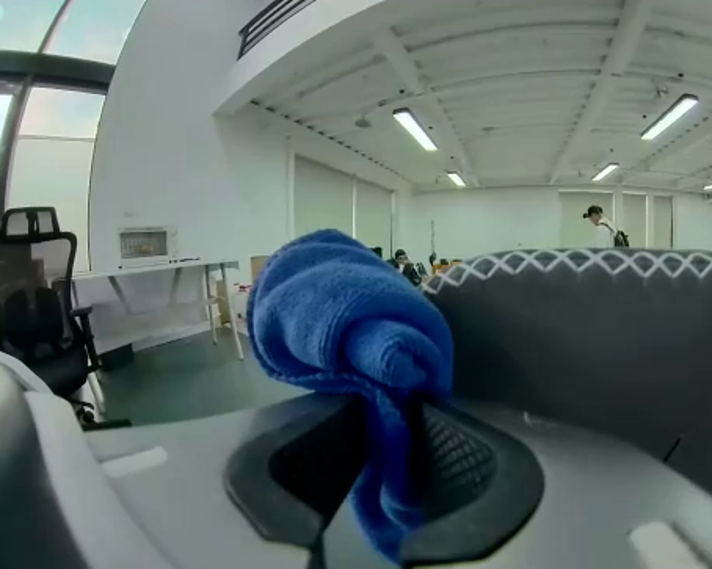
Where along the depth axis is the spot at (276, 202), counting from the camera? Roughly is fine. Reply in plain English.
The depth is 3.2m.

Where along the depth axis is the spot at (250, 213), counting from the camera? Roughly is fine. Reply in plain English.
The depth is 2.9m.

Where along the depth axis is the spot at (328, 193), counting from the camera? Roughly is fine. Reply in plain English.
The depth is 4.1m.

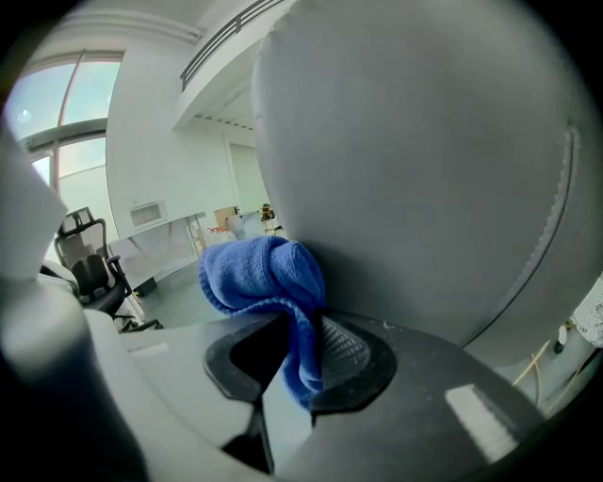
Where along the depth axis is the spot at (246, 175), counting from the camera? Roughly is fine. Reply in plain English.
The depth is 3.4m.

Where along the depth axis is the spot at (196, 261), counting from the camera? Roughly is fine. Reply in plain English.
The depth is 2.1m.

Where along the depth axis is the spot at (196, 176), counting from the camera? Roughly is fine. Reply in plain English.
The depth is 2.2m.

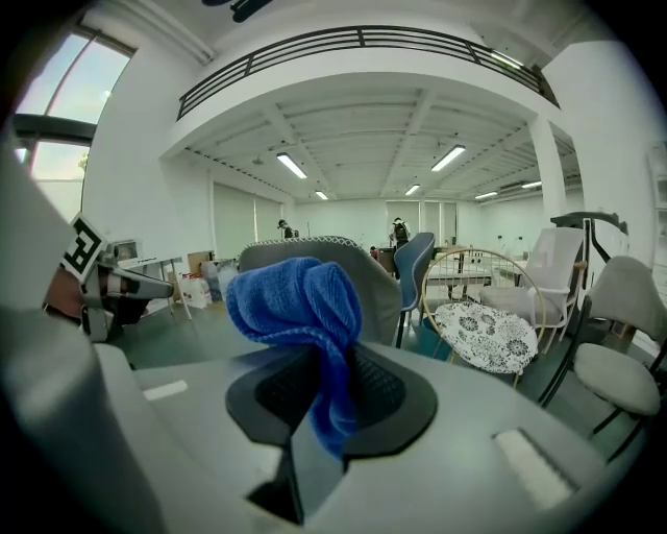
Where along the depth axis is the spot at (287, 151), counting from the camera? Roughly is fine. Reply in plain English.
The depth is 2.8m.

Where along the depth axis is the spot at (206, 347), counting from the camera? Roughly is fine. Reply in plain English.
The depth is 1.1m.

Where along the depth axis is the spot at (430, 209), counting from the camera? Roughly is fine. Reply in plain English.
The depth is 4.9m.

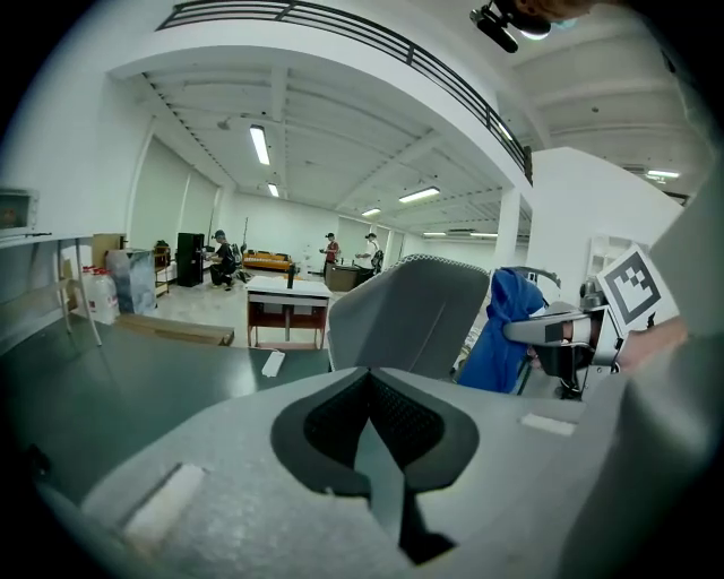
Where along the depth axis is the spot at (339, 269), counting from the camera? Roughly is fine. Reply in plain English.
The depth is 4.1m.

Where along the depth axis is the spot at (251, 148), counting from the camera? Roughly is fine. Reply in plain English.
The depth is 2.5m.

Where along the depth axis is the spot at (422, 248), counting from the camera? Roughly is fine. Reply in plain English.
The depth is 5.3m.

